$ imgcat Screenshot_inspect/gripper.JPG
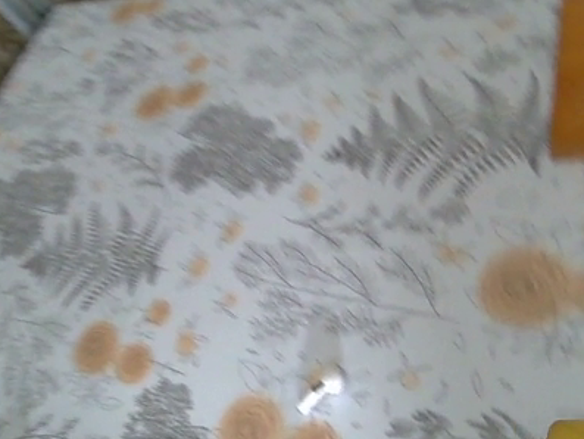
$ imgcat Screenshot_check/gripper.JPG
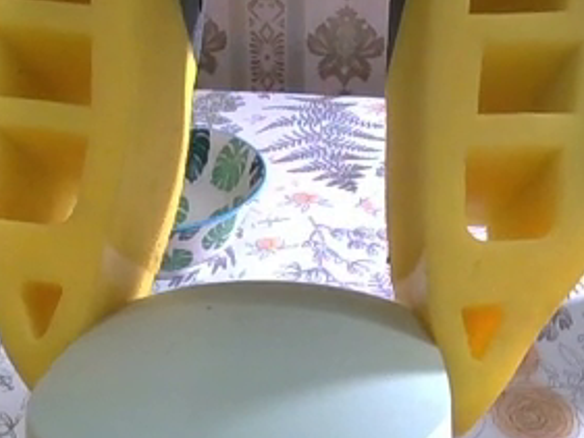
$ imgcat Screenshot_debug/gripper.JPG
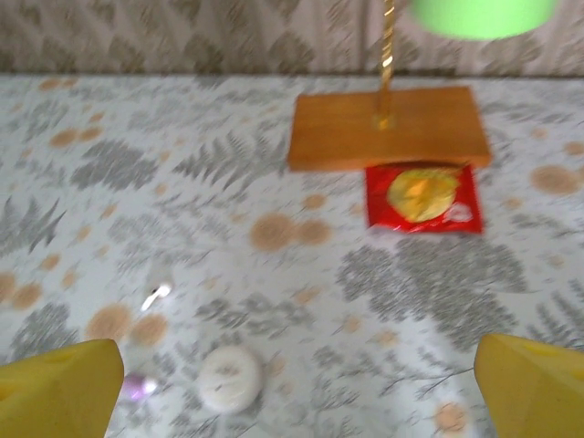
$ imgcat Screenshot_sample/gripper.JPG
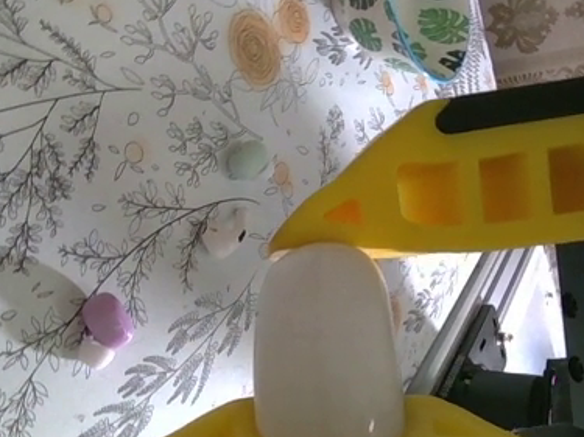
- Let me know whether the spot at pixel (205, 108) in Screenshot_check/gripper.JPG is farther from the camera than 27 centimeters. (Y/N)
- Y
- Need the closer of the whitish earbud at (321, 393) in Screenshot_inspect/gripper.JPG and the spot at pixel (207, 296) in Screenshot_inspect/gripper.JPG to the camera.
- the whitish earbud at (321, 393) in Screenshot_inspect/gripper.JPG
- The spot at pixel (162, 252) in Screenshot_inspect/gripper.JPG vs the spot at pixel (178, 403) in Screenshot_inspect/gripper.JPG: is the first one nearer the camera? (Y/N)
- N
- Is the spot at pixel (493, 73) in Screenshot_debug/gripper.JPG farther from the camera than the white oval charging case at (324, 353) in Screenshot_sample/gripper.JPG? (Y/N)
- Y
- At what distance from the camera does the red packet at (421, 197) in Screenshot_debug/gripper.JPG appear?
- 33.6 centimeters
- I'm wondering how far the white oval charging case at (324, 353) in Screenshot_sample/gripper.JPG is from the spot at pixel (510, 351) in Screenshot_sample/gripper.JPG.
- 57.7 centimeters
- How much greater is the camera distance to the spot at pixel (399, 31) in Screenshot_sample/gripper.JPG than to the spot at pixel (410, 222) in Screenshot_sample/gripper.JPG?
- 22.3 centimeters
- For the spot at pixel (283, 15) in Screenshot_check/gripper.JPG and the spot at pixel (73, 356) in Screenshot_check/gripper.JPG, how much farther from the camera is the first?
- 62.6 centimeters
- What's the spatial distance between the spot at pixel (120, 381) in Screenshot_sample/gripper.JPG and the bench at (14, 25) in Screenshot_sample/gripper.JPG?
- 13.5 centimeters
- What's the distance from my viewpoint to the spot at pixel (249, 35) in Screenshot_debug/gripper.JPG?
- 50.4 centimeters
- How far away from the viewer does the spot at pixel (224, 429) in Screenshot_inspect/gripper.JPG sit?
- 34.1 centimeters
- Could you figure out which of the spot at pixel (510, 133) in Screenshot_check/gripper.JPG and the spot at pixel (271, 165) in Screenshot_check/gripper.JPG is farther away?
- the spot at pixel (271, 165) in Screenshot_check/gripper.JPG
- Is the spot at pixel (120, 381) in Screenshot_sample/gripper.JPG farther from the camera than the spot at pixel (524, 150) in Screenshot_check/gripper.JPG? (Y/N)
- Y
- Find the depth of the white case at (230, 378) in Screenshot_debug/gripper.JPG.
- 26.5 centimeters
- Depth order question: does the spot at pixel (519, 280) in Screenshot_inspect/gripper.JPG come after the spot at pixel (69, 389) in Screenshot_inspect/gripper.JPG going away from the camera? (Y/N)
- N
